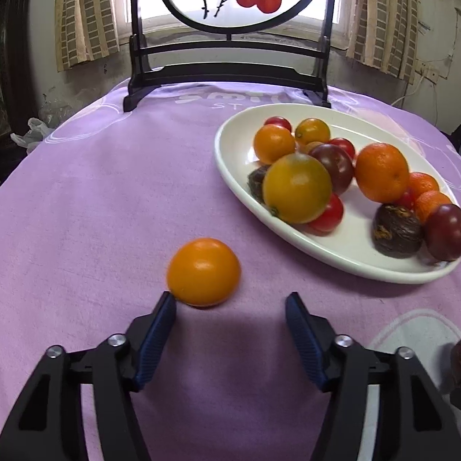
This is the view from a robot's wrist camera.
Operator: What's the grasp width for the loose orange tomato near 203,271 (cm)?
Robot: Around 3.7 cm, I'd say.
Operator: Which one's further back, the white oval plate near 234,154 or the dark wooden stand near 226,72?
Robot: The more distant is the dark wooden stand.
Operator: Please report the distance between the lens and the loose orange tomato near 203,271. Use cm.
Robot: About 10.3 cm from the camera.
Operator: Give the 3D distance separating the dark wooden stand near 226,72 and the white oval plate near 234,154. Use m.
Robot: About 0.271 m apart.
